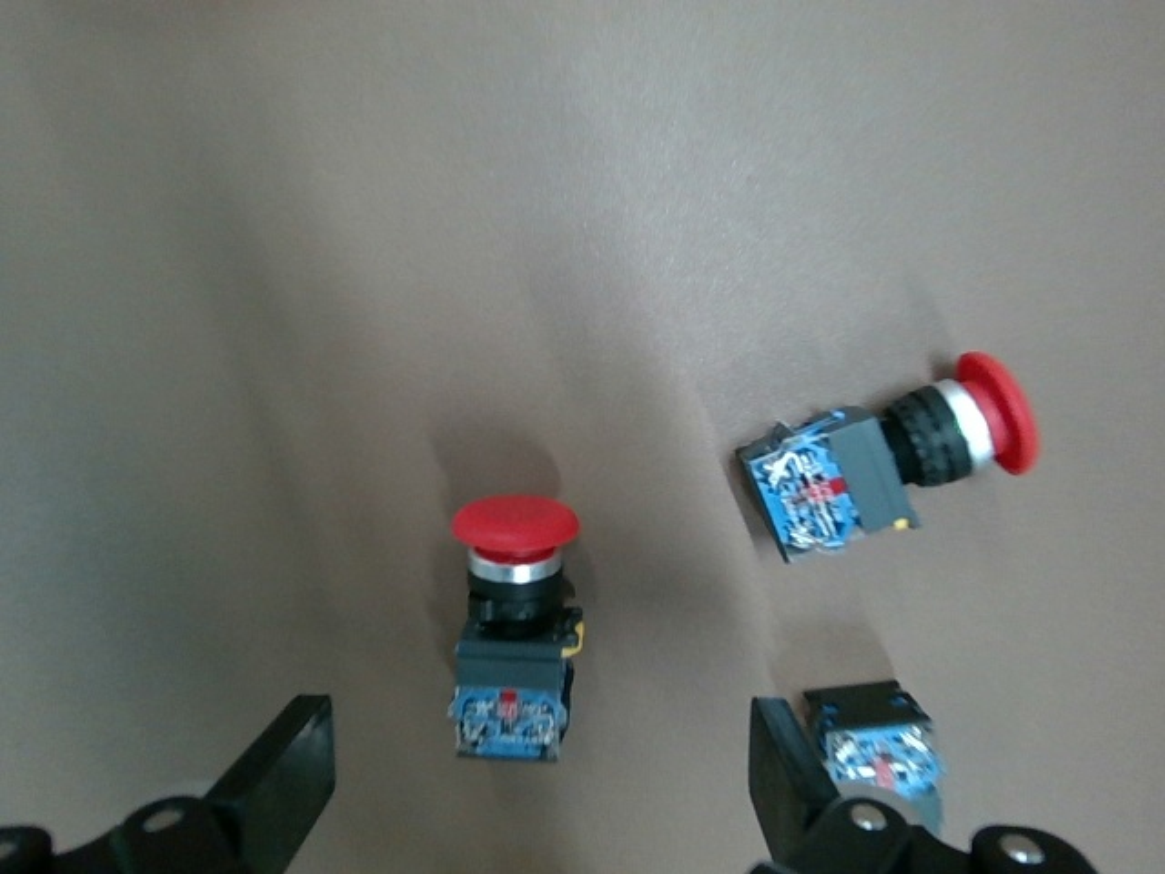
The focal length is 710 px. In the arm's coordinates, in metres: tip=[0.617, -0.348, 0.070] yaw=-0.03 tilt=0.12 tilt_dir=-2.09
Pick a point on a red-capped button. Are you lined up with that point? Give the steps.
Red-capped button: at (514, 629)
Where the gripper would land: (566, 604)
Offset right in the picture ≈ -0.015 m
Offset up in the picture ≈ -0.003 m
Picture right, in the arm's axes = (cos(yaw), sin(yaw)) = (cos(-0.03), sin(-0.03)) = (1.000, -0.030)
Picture up, in the arm's axes = (-sin(yaw), cos(yaw)) = (0.030, 1.000)
Move = offset right × picture right + offset up × picture up = -0.015 × (1.000, -0.030) + (-0.003) × (0.030, 1.000) = (-0.015, -0.003) m
New position = tip + move = (0.617, -0.348) + (-0.015, -0.003) = (0.602, -0.351) m
Length of the move = √((-0.015)² + (-0.003)²) = 0.015 m
Lined up (within 0.02 m)? 0.015 < 0.02, so yes
